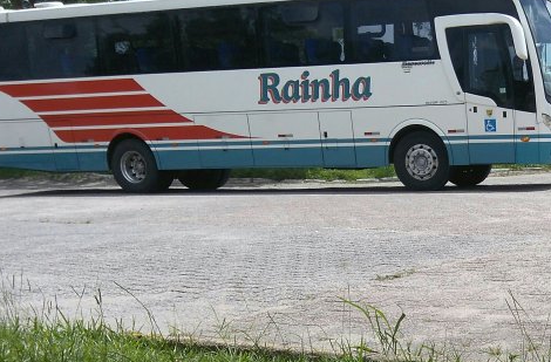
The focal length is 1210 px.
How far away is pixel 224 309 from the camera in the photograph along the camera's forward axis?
7.57 metres

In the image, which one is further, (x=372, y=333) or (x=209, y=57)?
(x=209, y=57)

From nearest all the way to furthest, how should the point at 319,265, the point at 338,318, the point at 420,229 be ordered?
the point at 338,318, the point at 319,265, the point at 420,229

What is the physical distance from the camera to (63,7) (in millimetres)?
23358

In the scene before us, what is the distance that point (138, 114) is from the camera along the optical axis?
22216 millimetres

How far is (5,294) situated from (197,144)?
1472 cm

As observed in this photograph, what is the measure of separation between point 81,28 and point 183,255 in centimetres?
1315

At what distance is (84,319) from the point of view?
23.2ft

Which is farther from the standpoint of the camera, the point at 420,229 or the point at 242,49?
the point at 242,49

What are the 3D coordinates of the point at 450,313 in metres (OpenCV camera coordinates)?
(1.00, 0.76, 6.92)

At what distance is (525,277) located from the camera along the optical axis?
827 cm

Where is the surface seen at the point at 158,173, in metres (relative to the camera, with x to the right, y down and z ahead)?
(-2.16, -0.13, 22.36)

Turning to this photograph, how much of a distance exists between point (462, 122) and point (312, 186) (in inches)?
202

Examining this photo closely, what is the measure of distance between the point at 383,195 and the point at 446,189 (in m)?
2.01

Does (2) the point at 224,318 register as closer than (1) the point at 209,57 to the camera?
Yes

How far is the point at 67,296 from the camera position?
8387 mm

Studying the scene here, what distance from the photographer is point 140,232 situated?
519 inches

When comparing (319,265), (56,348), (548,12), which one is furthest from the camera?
(548,12)

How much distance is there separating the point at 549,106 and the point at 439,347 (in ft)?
44.5

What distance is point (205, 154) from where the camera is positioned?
2172cm

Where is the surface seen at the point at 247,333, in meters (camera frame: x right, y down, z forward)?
(-0.15, 0.82, 6.53)

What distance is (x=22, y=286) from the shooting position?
897cm

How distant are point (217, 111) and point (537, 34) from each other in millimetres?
5725
